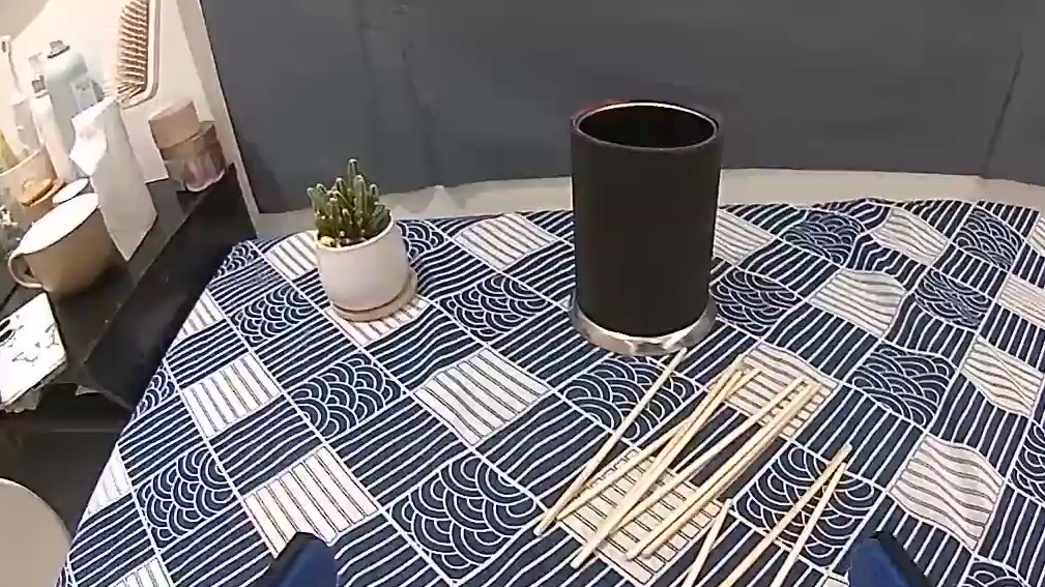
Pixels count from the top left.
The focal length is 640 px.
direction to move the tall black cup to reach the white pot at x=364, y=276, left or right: left
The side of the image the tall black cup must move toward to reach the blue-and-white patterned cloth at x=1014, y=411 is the right.
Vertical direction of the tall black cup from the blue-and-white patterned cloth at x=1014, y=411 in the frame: up
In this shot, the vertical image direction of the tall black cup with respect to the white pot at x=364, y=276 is up.
